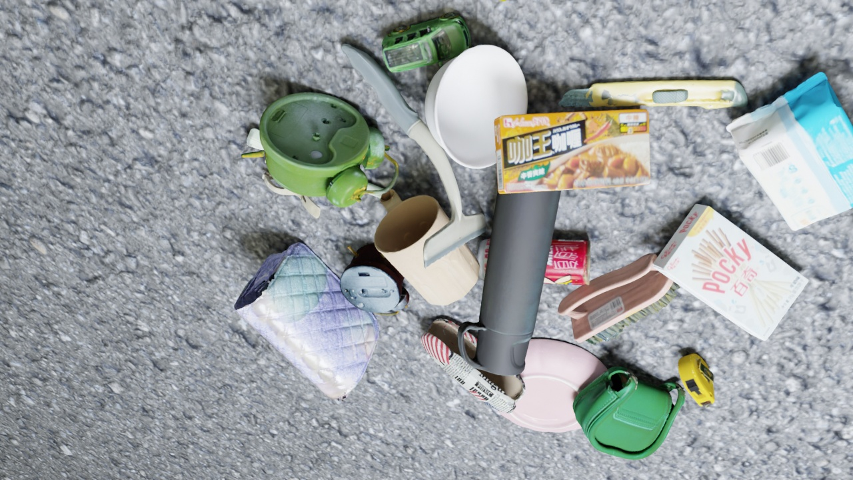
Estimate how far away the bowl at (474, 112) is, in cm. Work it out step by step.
Opposite edges: (477, 45), (477, 168)
True span across the view ≈ 12.5 cm
Apparent span = 168 - 45 = 123 px
Focal length ≈ 610 px
Depth = focal length * true span / apparent span = 610 * 12.5 / 123 = 62.0 cm
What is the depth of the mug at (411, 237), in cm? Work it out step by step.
Opposite edges: (387, 192), (459, 300)
True span across the view ≈ 15.0 cm
Apparent span = sqrt((459 - 387)^2 + (300 - 192)^2) = 130 px
Depth = focal length * true span / apparent span = 610 * 15.0 / 130 = 70.4 cm
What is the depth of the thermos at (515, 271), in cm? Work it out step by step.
Opposite edges: (534, 191), (486, 371)
True span across the view ≈ 20.5 cm
Apparent span = sqrt((534 - 486)^2 + (371 - 191)^2) = 186 px
Depth = focal length * true span / apparent span = 610 * 20.5 / 186 = 67.2 cm
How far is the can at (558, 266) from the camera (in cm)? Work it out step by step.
Opposite edges: (477, 258), (589, 262)
True span across the view ≈ 13.6 cm
Apparent span = sqrt((589 - 477)^2 + (262 - 258)^2) = 112 px
Depth = focal length * true span / apparent span = 610 * 13.6 / 112 = 74.1 cm
